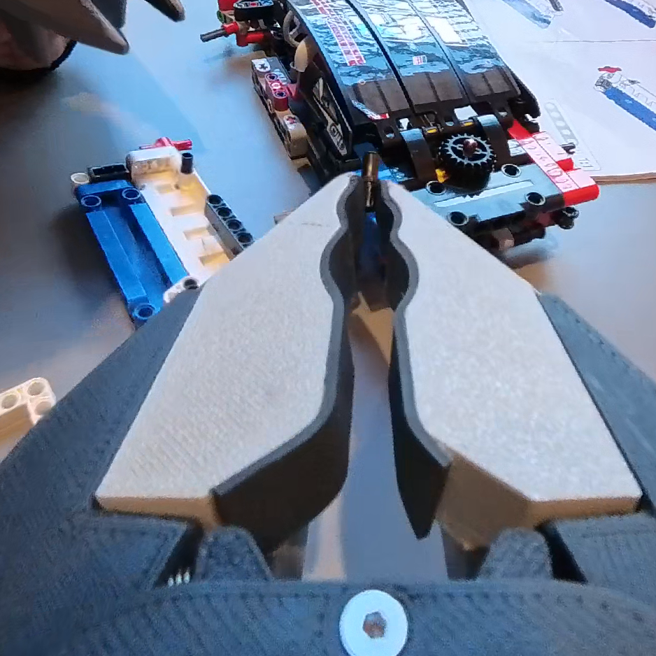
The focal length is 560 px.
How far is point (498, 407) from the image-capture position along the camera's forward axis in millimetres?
76

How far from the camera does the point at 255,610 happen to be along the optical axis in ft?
0.185

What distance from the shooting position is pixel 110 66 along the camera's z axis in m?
0.313

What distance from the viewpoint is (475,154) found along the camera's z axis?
0.639 feet

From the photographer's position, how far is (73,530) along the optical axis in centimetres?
6.8

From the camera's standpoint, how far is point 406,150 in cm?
20.0

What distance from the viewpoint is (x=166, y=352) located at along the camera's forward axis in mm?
87

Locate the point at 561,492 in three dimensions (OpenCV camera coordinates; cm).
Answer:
(2.8, 1.8, 6.7)

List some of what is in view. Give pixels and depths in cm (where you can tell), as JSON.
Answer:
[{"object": "small pin", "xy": [369, 178]}, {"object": "car", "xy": [397, 70], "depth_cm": 20.6}]

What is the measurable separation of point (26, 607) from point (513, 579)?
0.157 ft

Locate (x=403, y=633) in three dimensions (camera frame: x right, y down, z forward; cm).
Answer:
(0.7, 2.6, 5.5)

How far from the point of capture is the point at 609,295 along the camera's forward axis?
23.0 cm
